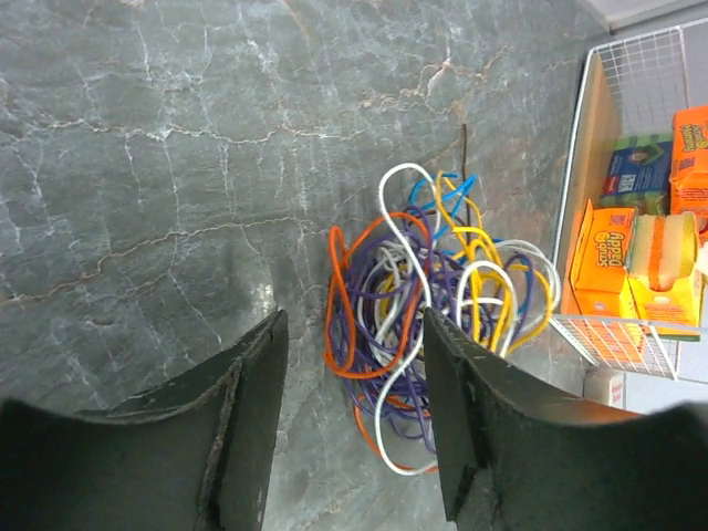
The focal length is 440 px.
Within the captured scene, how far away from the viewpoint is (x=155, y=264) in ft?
0.434

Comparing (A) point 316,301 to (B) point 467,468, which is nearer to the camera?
(B) point 467,468

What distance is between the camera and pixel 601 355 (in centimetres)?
46.8

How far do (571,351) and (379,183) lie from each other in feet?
1.114

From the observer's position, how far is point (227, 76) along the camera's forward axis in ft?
0.489

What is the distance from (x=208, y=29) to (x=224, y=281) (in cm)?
8.5

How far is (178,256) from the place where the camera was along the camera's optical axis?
13.8cm

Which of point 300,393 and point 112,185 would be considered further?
point 300,393

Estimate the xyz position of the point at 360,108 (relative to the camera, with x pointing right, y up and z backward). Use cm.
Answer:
(0.0, 7.3, -20.0)

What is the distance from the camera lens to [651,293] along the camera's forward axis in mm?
388

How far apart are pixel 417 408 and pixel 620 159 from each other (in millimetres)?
448

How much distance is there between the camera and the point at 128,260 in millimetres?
127

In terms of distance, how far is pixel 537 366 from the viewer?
0.375 metres

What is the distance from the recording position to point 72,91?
0.377 feet

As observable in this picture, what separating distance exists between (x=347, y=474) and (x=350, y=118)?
16.1 centimetres

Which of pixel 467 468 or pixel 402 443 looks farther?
pixel 402 443

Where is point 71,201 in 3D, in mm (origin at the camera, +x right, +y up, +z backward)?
(-78, 17, -115)

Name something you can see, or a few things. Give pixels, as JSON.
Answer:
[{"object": "cables", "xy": [399, 350]}]
